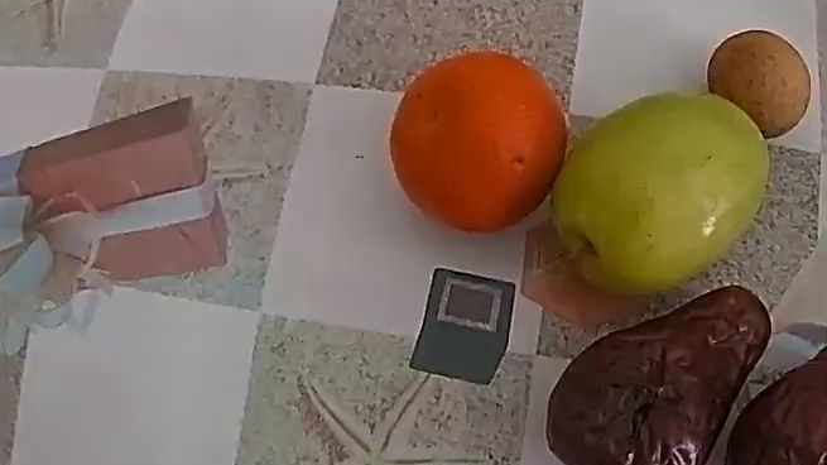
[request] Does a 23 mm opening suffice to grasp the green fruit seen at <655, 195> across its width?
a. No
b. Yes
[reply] a.
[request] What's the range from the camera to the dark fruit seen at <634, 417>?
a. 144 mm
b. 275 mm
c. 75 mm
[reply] a.
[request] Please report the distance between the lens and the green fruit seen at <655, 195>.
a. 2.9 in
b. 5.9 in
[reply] b.
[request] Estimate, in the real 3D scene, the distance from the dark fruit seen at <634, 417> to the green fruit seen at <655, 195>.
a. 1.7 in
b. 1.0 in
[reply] a.
